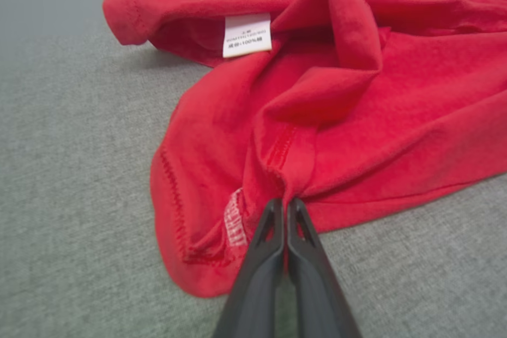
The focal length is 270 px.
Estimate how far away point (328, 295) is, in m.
0.063
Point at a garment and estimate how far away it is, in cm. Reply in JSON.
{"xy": [405, 94], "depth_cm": 14.0}
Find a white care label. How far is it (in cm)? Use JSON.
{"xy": [247, 28], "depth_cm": 14.0}
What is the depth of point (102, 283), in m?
0.093
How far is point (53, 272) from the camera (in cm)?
9.4
